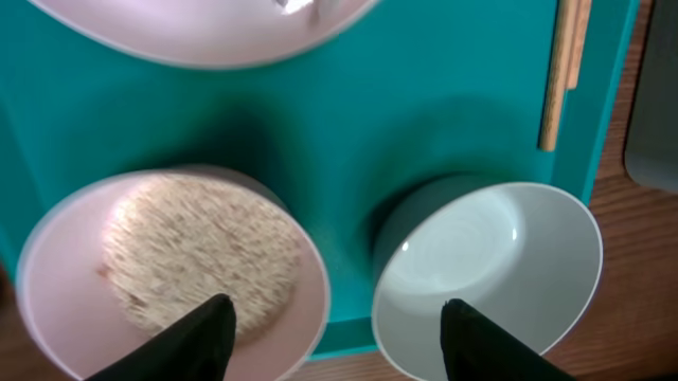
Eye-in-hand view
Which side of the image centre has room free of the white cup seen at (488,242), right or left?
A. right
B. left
B
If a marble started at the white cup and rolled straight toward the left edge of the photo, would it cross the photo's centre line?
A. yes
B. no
A
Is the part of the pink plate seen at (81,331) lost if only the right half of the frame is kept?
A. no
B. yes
B
